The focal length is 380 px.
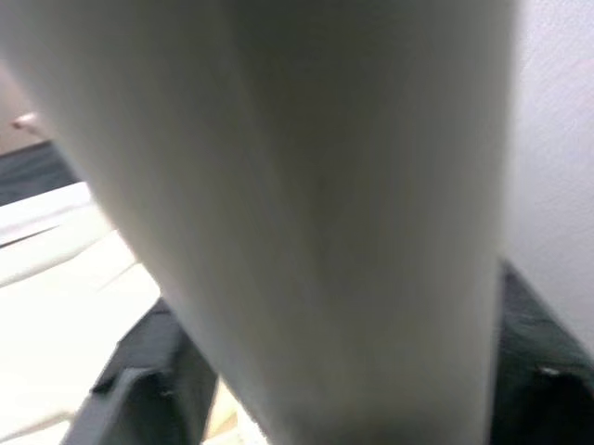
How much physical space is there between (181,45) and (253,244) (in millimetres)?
25

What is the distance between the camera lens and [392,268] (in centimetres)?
5.2

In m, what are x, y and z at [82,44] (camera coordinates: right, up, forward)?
(-0.024, 0.019, 0.041)

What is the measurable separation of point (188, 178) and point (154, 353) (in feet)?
0.110

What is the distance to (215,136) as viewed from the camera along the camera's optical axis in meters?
0.044

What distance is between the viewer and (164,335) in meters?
0.065

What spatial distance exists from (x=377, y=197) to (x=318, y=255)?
1.1 cm

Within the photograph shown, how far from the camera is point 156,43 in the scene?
0.040m

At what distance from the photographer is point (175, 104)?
0.142 feet

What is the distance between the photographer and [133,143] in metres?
0.047

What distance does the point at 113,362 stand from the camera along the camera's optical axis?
0.063 m

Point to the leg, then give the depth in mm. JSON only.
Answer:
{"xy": [306, 184], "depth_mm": 46}

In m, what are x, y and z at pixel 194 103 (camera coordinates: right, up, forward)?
(-0.012, 0.013, 0.043)

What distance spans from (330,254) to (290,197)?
0.010m

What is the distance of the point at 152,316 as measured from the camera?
0.232 ft
